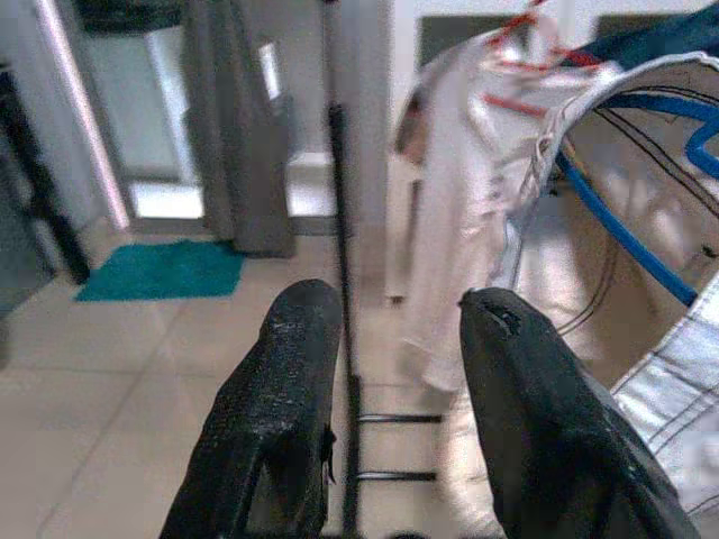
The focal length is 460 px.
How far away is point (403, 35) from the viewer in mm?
916

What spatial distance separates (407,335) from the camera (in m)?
0.859

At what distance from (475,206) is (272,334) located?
590 millimetres

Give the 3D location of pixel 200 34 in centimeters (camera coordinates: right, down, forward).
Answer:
(-40.9, -60.0, 114.0)

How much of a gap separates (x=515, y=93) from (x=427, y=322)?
0.413m

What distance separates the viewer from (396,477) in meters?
0.900

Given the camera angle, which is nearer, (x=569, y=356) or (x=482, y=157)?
(x=569, y=356)

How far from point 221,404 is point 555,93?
1.779ft

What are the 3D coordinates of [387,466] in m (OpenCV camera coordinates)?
(0.047, 0.390, 0.923)

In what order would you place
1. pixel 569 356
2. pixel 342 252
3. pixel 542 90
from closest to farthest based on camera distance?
1. pixel 569 356
2. pixel 542 90
3. pixel 342 252

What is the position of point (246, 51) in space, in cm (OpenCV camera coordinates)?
(-29.7, -56.3, 115.4)

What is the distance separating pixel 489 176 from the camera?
0.602m

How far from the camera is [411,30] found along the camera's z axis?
2.986 ft

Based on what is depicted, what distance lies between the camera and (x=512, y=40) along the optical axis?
1.739 ft

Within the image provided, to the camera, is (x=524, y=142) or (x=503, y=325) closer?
(x=503, y=325)

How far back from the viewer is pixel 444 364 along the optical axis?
790 millimetres

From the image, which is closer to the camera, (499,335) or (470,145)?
(499,335)

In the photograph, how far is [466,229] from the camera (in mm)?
652

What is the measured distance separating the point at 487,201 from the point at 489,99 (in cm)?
13.1

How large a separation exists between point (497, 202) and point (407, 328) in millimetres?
328

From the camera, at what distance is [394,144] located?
0.717 m

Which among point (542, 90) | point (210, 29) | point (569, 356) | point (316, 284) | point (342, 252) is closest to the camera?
point (569, 356)
